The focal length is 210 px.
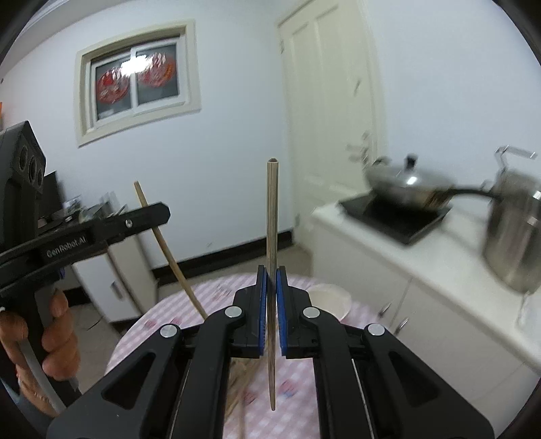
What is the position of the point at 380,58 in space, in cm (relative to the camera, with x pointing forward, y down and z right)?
(64.1, -74.5, 51.2)

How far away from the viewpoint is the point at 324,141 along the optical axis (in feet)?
4.078

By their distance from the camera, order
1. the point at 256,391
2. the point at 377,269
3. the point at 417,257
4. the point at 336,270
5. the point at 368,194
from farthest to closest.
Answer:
the point at 368,194 > the point at 336,270 > the point at 377,269 > the point at 417,257 > the point at 256,391

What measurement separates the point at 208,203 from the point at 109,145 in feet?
3.097

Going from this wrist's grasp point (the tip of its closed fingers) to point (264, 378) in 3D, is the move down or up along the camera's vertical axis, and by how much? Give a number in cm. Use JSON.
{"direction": "down", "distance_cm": 21.9}

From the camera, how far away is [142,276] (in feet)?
4.208

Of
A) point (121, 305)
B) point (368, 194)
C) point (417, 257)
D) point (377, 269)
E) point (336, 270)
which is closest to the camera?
point (417, 257)

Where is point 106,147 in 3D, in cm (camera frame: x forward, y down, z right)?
(113.8, -54.4, -121.2)

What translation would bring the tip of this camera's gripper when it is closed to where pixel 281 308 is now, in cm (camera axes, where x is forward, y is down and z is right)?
(-4.4, 0.2, 0.4)

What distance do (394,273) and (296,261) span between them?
1.327 metres

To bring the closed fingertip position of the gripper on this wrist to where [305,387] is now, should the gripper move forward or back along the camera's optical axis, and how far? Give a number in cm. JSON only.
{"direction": "forward", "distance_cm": 11.5}

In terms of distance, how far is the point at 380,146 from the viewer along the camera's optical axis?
0.861 metres

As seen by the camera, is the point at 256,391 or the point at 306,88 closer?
the point at 256,391

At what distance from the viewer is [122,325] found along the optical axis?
1027 millimetres

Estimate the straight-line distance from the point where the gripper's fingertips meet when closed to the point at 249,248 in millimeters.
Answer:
1779

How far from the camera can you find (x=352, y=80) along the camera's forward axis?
85.4cm

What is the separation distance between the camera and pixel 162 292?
1.469 metres

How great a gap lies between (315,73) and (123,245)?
5.382 ft

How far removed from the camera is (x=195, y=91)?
4.154 ft

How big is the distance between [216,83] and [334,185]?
3.776 ft

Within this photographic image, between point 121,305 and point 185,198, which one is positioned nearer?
point 121,305

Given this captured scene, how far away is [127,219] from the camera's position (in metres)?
0.122

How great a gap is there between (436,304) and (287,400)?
33.8cm

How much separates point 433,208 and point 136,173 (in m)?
1.705

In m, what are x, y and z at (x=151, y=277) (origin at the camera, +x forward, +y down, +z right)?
(1.480, 0.462, -0.967)

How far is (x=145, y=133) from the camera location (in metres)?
1.237

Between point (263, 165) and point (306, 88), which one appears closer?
point (306, 88)
